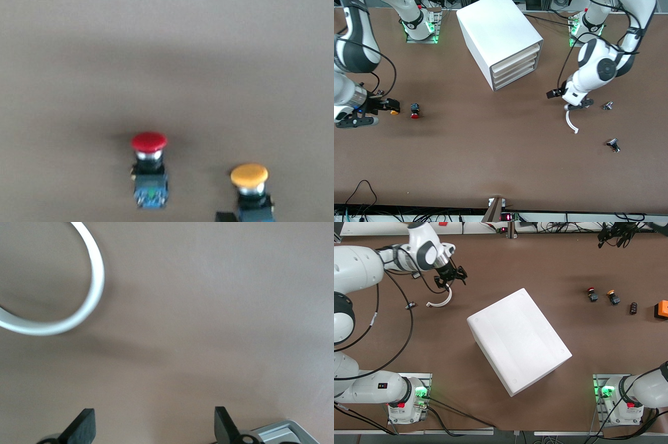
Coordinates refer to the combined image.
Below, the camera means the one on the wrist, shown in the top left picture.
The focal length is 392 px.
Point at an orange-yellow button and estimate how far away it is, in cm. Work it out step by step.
Position in the image: (248, 177)
Opposite edges: (230, 176), (267, 176)
Size in the image = 267 - 230 = 37 px
Real size ≈ 3.9 cm
Distance = focal length × real size / size in the image = 392 × 3.9 / 37 = 41.3 cm
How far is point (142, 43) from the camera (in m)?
0.419
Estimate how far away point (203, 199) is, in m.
0.448
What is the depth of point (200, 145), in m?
0.436
